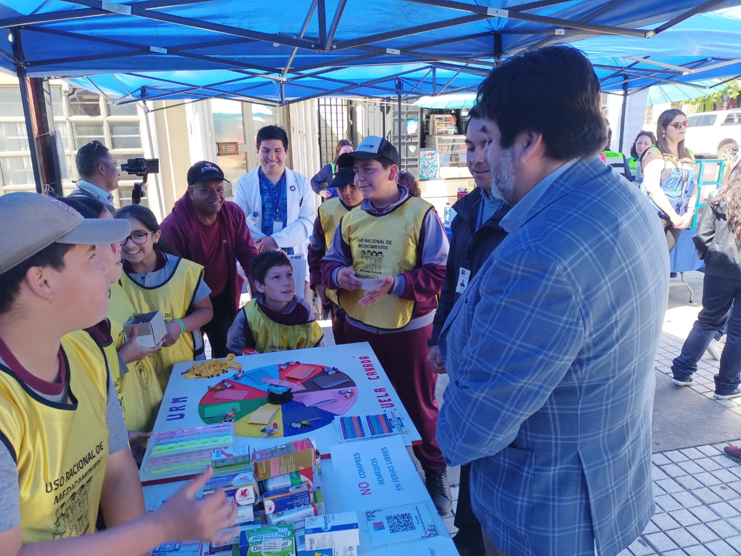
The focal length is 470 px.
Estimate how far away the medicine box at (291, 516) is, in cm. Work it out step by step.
Opposite edges: (267, 524), (323, 510)
Actual size: about 14.6 cm
Apparent size = sqrt((323 - 267)^2 + (524 - 510)^2) = 58 px
Distance = focal length * actual size / apparent size = 470 * 14.6 / 58 = 118.3 cm
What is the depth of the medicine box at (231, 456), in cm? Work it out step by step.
Opposite edges: (211, 460), (251, 456)
Actual size: about 12.5 cm
Apparent size = sqrt((251 - 211)^2 + (460 - 456)^2) = 40 px
Distance = focal length * actual size / apparent size = 470 * 12.5 / 40 = 146.9 cm
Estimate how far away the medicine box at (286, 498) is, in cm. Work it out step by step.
Opposite edges: (263, 505), (310, 493)
Actual size: about 12.8 cm
Apparent size = sqrt((310 - 263)^2 + (505 - 493)^2) = 49 px
Distance = focal length * actual size / apparent size = 470 * 12.8 / 49 = 122.8 cm
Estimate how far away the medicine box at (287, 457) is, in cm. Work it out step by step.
Opposite edges: (253, 467), (315, 451)
Actual size: about 17.9 cm
Apparent size = sqrt((315 - 253)^2 + (467 - 451)^2) = 64 px
Distance = focal length * actual size / apparent size = 470 * 17.9 / 64 = 131.5 cm
